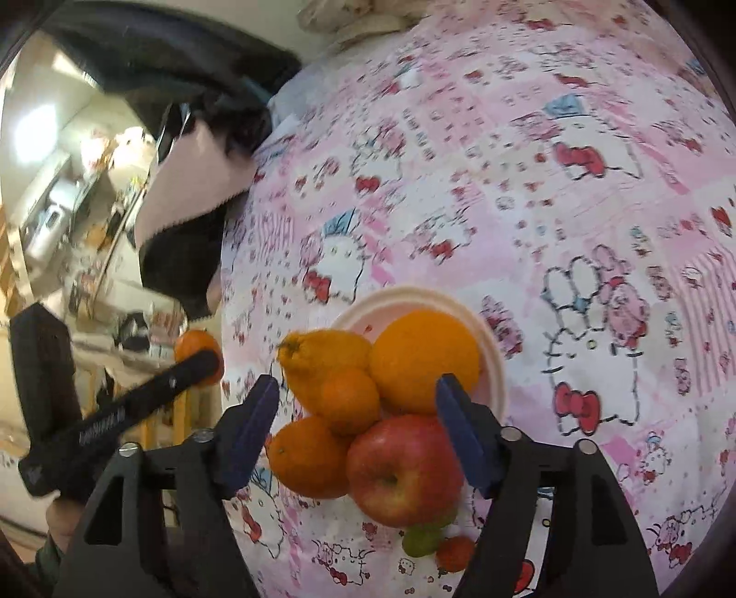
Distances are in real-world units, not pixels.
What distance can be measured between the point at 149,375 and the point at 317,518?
144.4cm

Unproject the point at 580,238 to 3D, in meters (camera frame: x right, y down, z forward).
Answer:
(0.183, -0.055, 0.173)

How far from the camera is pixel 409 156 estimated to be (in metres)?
0.327

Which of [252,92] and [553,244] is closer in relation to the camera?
[553,244]

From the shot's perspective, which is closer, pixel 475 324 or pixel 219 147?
pixel 475 324

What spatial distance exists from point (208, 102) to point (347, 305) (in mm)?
611

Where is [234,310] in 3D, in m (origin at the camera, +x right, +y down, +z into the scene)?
(-0.210, 0.008, 0.459)

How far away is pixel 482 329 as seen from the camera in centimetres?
19.7

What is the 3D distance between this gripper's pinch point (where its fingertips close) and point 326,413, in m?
0.060

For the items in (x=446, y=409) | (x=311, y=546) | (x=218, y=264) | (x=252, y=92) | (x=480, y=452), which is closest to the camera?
(x=480, y=452)

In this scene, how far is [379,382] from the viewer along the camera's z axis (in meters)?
0.185

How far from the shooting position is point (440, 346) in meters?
0.183

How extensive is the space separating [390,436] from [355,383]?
0.041 meters

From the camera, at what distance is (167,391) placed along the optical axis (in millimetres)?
133

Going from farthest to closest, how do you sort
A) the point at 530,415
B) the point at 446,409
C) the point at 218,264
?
1. the point at 218,264
2. the point at 530,415
3. the point at 446,409

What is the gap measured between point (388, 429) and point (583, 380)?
0.487ft

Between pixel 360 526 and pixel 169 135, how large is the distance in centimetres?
114.6

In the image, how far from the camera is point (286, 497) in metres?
0.267

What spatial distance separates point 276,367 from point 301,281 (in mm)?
117

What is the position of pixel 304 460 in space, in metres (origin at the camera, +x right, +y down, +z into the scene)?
(-0.036, 0.108, 0.175)

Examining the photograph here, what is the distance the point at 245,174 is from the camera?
0.521 m

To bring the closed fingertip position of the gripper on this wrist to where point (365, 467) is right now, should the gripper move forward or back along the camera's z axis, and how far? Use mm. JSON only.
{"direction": "forward", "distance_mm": 25}

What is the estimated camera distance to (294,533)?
9.72 inches

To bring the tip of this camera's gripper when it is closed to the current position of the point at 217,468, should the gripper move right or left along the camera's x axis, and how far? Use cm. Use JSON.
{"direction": "left", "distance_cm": 3.9}

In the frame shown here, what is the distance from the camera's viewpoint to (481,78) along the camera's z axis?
10.51 inches

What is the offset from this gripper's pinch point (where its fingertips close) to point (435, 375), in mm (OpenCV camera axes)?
(50, 8, 46)

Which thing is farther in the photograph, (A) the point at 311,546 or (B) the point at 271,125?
(B) the point at 271,125
